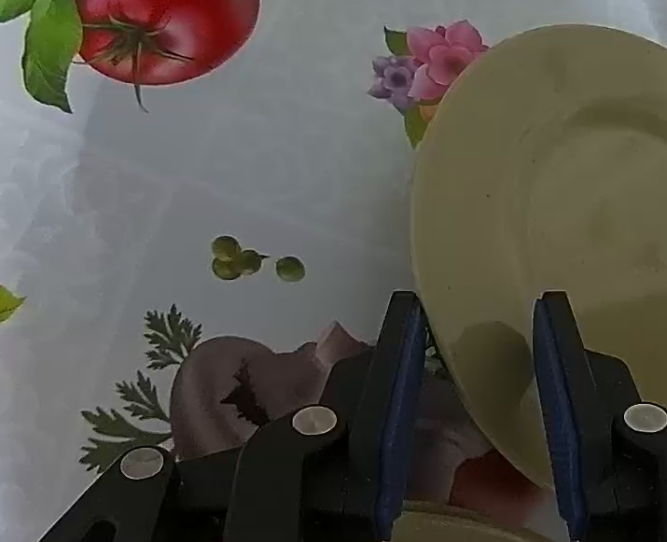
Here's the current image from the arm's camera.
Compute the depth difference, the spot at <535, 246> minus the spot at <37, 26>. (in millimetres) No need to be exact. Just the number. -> -25
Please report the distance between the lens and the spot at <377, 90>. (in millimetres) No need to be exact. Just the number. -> 178
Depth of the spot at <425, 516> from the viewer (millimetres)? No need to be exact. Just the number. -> 115
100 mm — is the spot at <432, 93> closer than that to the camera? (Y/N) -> N.
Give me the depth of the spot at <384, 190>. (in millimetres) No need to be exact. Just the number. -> 168
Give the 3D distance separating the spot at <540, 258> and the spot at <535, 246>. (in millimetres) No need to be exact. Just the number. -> 3
